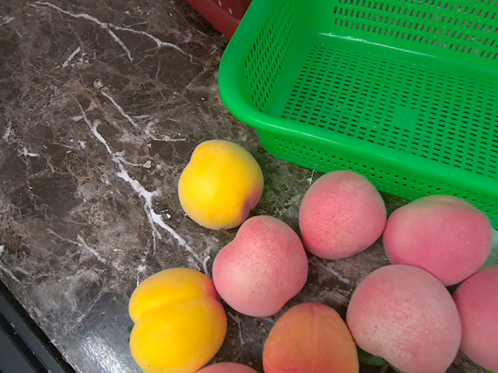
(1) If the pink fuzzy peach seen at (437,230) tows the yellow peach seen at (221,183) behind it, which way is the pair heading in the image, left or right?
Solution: right
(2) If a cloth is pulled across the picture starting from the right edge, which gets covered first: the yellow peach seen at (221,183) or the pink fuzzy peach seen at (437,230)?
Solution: the pink fuzzy peach
